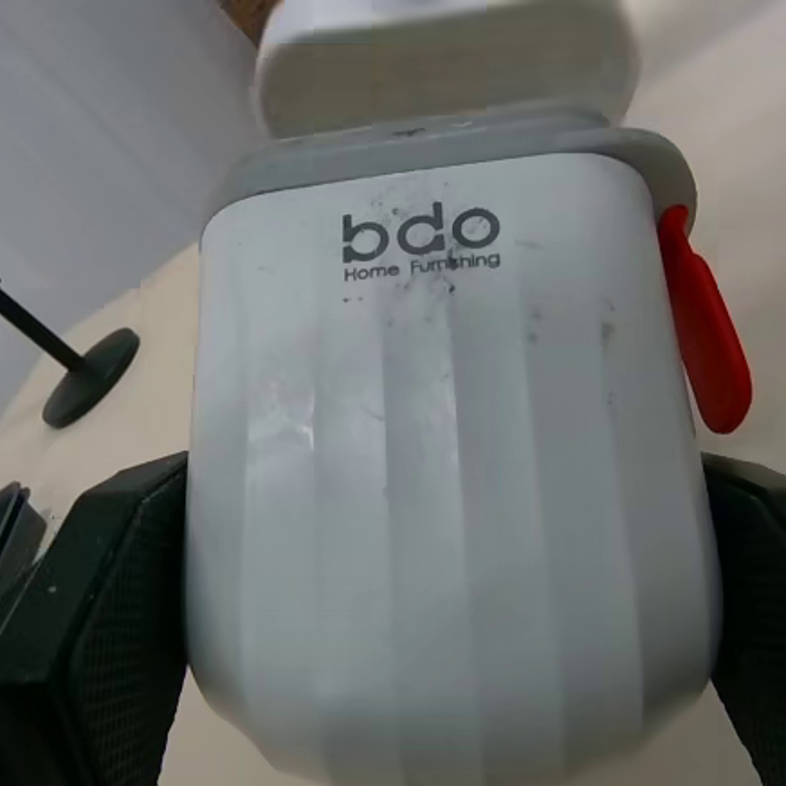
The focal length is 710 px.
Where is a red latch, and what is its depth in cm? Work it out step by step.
Location: (696, 341)
Opposite edges: (665, 213), (736, 427)
Size in pixels = √((736 - 665)² + (427 - 213)²) = 225 px
Real size ≈ 3.2 cm
Distance from the camera = focal length · real size / size in pixels = 710 · 3.2 / 225 = 10.1 cm
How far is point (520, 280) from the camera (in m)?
0.076
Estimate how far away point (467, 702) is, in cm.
6.5
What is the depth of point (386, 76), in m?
0.107
